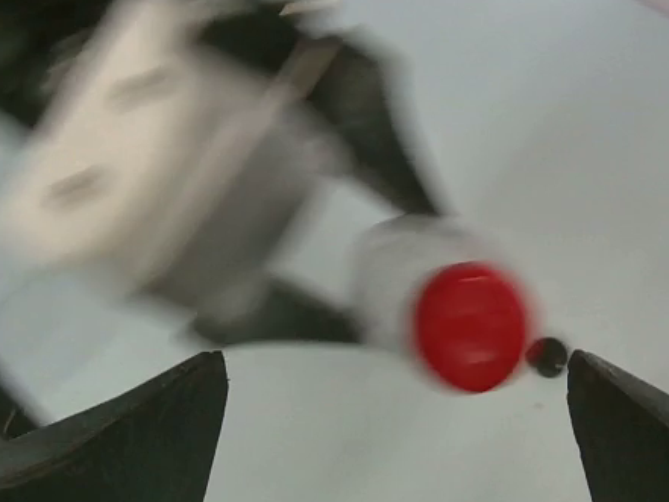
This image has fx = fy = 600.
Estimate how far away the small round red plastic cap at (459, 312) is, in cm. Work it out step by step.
Physical span ≈ 3.0 cm
Endpoints: (428, 281), (516, 369)
Span in the image = √((516 - 428)² + (369 - 281)²) = 124 px
Depth = focal length × physical span / span in the image = 600 × 3.0 / 124 = 14.5 cm
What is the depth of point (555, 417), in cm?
43.8
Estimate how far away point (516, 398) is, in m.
0.444
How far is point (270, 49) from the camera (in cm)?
9.9
